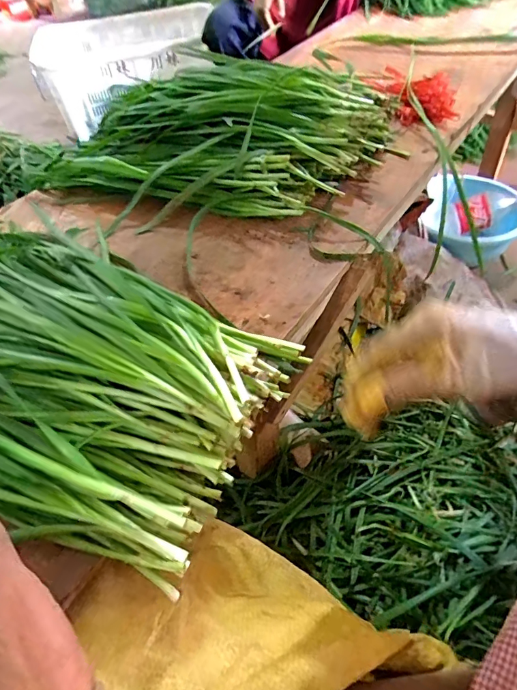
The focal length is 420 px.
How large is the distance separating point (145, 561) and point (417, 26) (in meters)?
1.15

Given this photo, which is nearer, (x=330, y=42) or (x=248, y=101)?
(x=248, y=101)

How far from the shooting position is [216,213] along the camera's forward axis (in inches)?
20.81

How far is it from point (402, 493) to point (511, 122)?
3.442ft

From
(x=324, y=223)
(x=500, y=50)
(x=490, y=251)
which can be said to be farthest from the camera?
(x=490, y=251)

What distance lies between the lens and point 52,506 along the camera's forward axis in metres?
0.27

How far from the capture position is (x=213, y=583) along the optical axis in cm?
34.0

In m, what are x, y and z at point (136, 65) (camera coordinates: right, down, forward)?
(-0.378, -0.869, 1.314)

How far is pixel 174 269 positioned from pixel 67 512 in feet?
0.92

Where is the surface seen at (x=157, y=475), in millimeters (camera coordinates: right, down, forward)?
(-69, 88, 284)

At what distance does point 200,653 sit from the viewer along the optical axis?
27.4 centimetres

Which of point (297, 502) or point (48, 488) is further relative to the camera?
point (297, 502)

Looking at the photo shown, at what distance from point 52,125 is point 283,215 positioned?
169.6 cm

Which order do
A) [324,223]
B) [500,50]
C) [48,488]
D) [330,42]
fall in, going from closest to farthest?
1. [48,488]
2. [324,223]
3. [500,50]
4. [330,42]

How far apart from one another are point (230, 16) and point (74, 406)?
3.836ft

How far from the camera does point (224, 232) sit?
50.9cm

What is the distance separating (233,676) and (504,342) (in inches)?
10.51

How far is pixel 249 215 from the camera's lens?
519 mm

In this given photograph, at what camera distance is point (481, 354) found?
0.797 ft

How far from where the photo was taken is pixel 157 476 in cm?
28.3

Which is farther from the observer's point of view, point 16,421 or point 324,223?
point 324,223

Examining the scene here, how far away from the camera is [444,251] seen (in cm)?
102.7

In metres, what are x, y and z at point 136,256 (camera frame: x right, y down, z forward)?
(-0.144, -0.104, 0.494)
